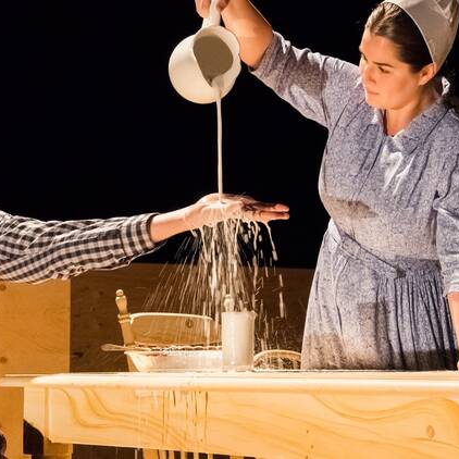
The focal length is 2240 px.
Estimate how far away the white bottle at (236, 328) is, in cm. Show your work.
Endpoints: (231, 295), (227, 370)
Physical size ≈ 15.0 cm
Size in pixels = sqrt((231 - 227)^2 + (370 - 295)^2) = 75 px
Depth = focal length * physical size / size in pixels = 2240 * 15.0 / 75 = 448.0 cm
